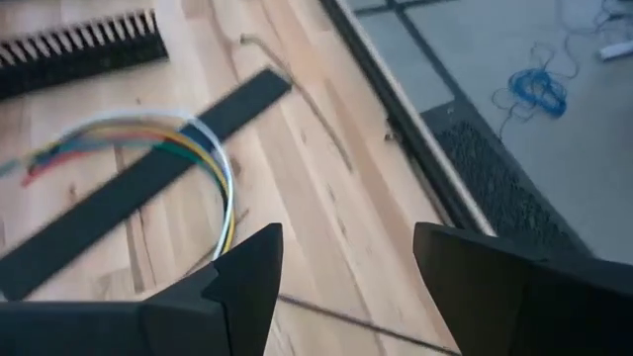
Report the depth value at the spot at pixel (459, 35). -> 185.8 centimetres
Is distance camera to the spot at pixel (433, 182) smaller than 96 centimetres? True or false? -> true
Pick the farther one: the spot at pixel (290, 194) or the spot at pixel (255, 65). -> the spot at pixel (255, 65)
